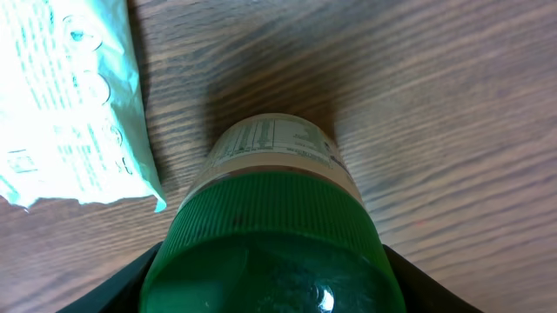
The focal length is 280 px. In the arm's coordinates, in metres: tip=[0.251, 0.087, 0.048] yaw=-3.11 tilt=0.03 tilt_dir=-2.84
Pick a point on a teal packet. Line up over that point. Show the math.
Teal packet: pixel (76, 156)
Going straight down, the gripper lands at: (273, 178)
Gap right in the image: about -0.083 m
Gap up in the image: about 0.022 m
Image right, in the arm's axes = (cos(yaw), sin(yaw)) = (cos(-3.11), sin(-3.11)) = (-1.000, -0.032)
Image up, in the arm's axes = (-sin(yaw), cos(yaw)) = (0.032, -1.000)
Move = gap right * image right + gap up * image up = -0.083 * (-1.000, -0.032) + 0.022 * (0.032, -1.000) = (0.084, -0.019) m
Target = tip + move = (0.251, 0.087) + (0.084, -0.019) = (0.335, 0.068) m
Length of the move = sqrt(0.084^2 + (-0.019)^2) = 0.086 m
Lined up already (within 0.02 m)? 0.086 >= 0.02, so no
